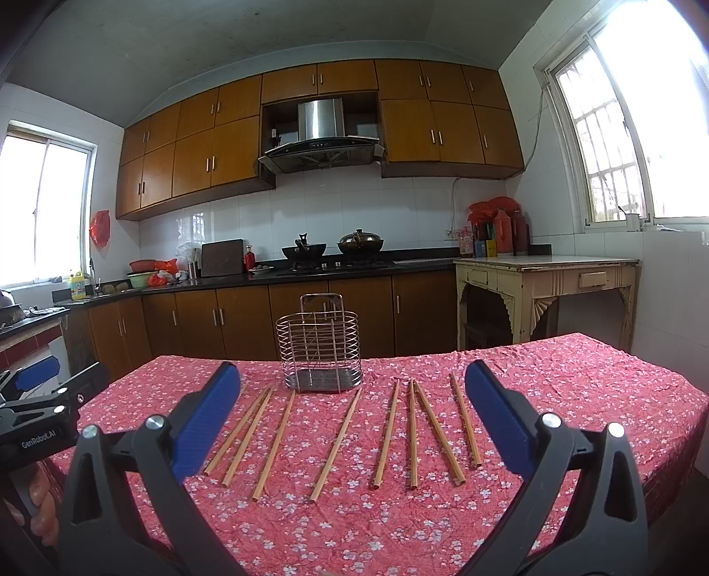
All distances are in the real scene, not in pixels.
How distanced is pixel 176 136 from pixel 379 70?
173.4cm

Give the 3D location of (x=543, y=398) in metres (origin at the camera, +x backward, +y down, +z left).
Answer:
(-0.335, 0.177, -0.307)

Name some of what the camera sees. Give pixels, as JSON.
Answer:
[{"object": "upright wire utensil holder", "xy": [318, 352]}]

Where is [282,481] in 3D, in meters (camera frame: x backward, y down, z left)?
(-0.239, 0.213, 0.079)

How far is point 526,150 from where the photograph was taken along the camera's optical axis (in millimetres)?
1565

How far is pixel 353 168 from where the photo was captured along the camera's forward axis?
2043 mm

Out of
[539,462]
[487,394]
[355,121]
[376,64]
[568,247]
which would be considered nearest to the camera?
[539,462]

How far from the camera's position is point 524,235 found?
1.72m

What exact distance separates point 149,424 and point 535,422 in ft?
0.40

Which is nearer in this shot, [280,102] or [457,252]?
[280,102]

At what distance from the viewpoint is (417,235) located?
2092 millimetres

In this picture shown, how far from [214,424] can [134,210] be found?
2620 millimetres

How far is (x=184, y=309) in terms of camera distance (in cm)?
163.1

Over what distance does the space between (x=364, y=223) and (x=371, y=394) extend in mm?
1788

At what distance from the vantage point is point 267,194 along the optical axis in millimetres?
2080

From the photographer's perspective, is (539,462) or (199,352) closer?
(539,462)

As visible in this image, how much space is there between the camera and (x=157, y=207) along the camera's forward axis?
1851 mm

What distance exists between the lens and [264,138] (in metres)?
1.76
